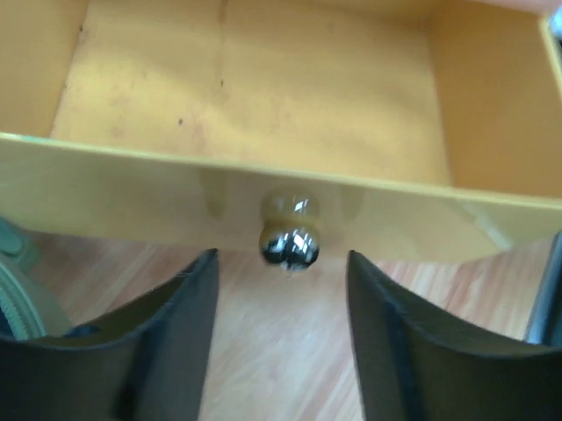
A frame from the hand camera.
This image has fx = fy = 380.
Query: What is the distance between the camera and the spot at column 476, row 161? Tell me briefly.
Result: That's 19.0cm.
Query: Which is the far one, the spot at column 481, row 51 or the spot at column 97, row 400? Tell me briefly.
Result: The more distant is the spot at column 481, row 51.
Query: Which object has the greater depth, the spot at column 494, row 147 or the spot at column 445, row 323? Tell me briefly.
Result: That's the spot at column 494, row 147.
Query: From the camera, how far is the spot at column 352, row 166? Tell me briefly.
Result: 19.8cm from the camera.
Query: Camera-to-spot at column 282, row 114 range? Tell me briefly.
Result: 20.1cm.
